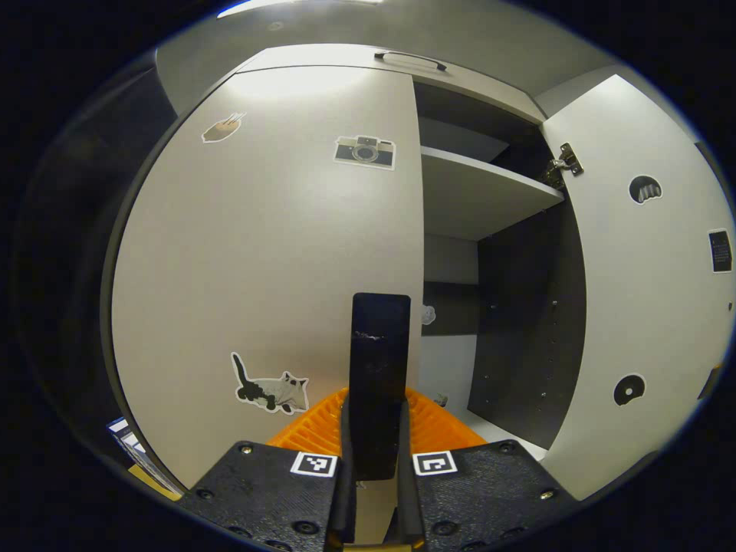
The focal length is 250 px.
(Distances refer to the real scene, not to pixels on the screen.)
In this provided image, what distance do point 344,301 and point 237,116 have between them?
0.741ft

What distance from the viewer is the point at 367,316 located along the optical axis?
0.124 m

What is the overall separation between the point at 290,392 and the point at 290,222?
127mm

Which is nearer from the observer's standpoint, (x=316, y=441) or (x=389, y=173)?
(x=316, y=441)

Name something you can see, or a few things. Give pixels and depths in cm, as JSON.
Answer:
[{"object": "black upright handle", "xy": [379, 383], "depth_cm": 11.8}]

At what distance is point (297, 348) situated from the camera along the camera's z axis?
0.467ft

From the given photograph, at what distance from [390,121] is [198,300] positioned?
23.4cm

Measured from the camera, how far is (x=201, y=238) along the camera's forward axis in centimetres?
14.2

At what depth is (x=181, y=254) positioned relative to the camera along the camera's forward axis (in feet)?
0.450

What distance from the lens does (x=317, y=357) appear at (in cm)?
14.3

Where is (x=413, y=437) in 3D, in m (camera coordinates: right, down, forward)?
(0.019, 0.079, 0.084)

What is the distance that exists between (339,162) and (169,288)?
0.166m

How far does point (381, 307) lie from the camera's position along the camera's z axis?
126mm

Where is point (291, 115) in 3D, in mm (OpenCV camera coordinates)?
(-72, -169, 174)

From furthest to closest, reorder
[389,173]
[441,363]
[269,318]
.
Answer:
[441,363] > [389,173] > [269,318]

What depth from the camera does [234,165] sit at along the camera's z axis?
156mm

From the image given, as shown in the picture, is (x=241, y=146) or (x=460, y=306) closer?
(x=241, y=146)

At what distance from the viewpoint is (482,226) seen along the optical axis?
423mm
